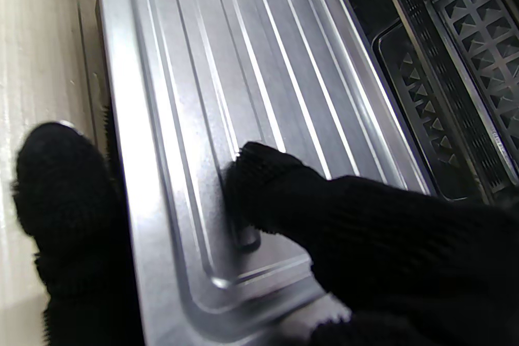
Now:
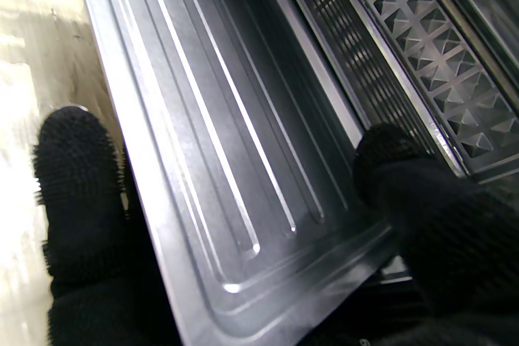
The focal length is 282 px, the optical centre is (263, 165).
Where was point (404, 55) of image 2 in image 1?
[477, 74]
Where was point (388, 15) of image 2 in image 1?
[466, 36]
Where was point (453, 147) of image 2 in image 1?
[513, 160]
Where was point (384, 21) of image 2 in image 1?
[461, 41]
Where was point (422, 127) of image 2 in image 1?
[487, 139]
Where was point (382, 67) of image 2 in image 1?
[454, 82]
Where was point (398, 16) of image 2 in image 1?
[475, 38]
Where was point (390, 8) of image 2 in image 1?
[469, 30]
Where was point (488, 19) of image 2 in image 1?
out of view
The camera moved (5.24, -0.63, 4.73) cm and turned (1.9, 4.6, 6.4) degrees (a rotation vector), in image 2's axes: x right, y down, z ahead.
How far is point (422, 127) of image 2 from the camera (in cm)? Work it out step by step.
Same point in image 1: (487, 139)
Lens distortion: small
Corrected for the turn = (487, 139) rotated by (-1.9, -4.6, -6.4) degrees = (448, 128)
Parallax in x = 448 - 422 = 26 px
Pixels from centre = 448 - 263 = 185 px
Depth = (focal length * move right - pixels from centre * move ahead) / parallax = (282 * 5.24 - 185 * 4.73) / 26 = (1477.68 - 875.05) / 26 = 602.63 / 26 = 23.2 cm
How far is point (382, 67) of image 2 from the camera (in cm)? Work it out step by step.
Same point in image 1: (454, 82)
Lens distortion: small
Corrected for the turn = (454, 82) rotated by (-1.9, -4.6, -6.4) degrees = (412, 77)
Parallax in x = 412 - 382 = 30 px
Pixels from centre = 412 - 263 = 149 px
Depth = (focal length * move right - pixels from centre * move ahead) / parallax = (282 * 5.24 - 149 * 4.73) / 30 = (1477.68 - 704.77) / 30 = 772.91 / 30 = 25.8 cm
